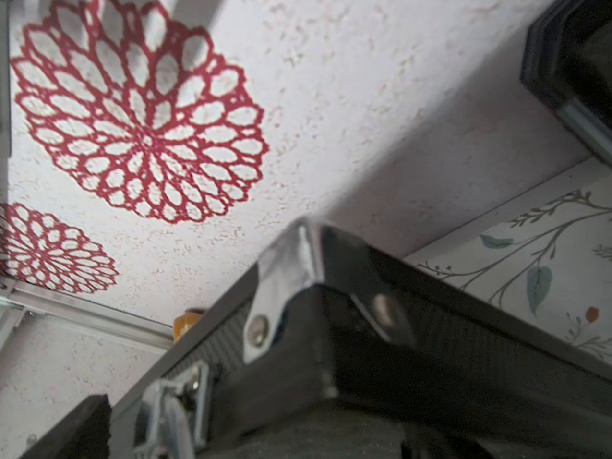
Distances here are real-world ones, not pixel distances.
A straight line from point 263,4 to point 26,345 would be 554 millimetres long.
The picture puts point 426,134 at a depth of 276 millimetres.
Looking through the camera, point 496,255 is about 288 millimetres away.
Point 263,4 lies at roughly 199 millimetres from the camera.
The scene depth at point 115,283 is 448 millimetres.
